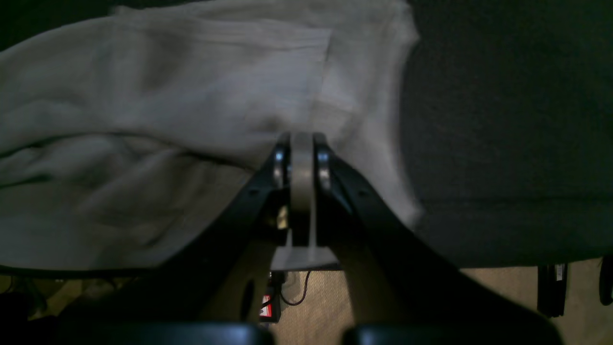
Prompt: I want to know how far point (38, 58) is from point (68, 117). In cm, please. A rough figure will do.
Response: 5 centimetres

Prompt: Give the depth of point (38, 58) relative to the camera. In cm, please. A rough figure will do.
Response: 19 centimetres

Prompt: Depth to point (384, 69), please. In cm, please. A rough figure will do.
Response: 19 centimetres

Prompt: How much distance separates the camera from point (377, 294) in cm? A rough figure will do.
Response: 6 centimetres

Prompt: Need depth of point (497, 17) from the camera. In cm, please. A rough figure will do.
Response: 20 centimetres

Prompt: the depth at point (9, 114) in cm? A rough figure will do.
Response: 19 centimetres

Prompt: What is the distance between the camera and point (68, 117) in cm? A rough figure will do.
Response: 19 centimetres

